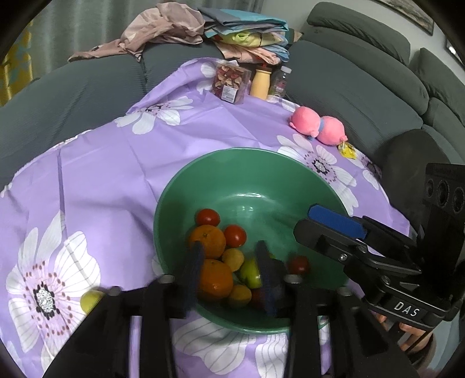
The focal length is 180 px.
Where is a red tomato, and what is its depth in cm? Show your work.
Location: (234, 234)
Endpoints: (232, 224), (238, 247)
Apparent size = √((238 - 232)² + (247 - 224)²) = 24 px
Actual size ≈ 2.7 cm
Distance = focal length × actual size / apparent size = 180 × 2.7 / 24 = 20.3 cm
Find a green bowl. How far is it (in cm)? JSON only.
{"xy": [260, 190], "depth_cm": 25.7}
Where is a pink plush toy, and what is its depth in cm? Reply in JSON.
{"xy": [327, 129], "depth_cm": 43.4}
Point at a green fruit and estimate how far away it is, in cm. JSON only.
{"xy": [249, 273], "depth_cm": 17.5}
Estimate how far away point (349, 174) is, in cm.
40.7
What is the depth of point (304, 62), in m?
0.52
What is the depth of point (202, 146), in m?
0.31
